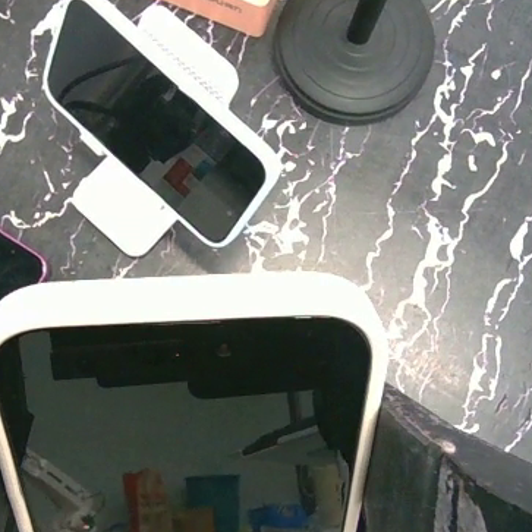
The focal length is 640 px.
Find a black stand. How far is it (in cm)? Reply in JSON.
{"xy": [353, 31], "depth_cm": 41.9}
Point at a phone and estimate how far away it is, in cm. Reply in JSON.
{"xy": [147, 374], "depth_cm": 11.6}
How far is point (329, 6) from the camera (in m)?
0.44
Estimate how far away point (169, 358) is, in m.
0.11
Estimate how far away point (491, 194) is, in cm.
44.8
